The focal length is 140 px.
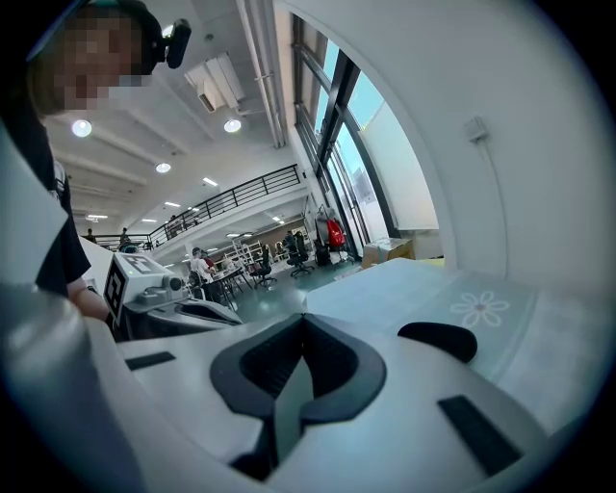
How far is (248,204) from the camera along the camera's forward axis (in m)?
4.40

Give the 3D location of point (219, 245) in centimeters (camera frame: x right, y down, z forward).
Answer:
(-298.6, 5.2, 455.7)

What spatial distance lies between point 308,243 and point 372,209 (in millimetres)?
2643

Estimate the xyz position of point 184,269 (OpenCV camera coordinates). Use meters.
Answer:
(-4.518, 0.946, 4.379)

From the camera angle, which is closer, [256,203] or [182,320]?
[182,320]

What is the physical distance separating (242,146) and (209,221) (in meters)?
2.75

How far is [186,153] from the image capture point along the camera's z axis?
3.65 meters

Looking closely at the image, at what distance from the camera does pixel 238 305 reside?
9.818ft

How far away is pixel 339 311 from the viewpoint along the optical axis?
19.85 inches

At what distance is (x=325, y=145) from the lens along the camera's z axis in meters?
2.41

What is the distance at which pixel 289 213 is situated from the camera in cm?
464.2

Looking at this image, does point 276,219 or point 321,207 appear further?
point 276,219

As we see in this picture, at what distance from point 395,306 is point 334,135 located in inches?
100.80

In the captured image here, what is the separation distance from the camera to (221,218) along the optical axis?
4359 mm

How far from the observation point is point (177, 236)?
4.19 m

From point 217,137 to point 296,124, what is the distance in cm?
268.2

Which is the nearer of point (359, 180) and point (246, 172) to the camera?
point (359, 180)

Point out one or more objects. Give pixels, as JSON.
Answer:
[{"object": "case", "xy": [438, 340]}]
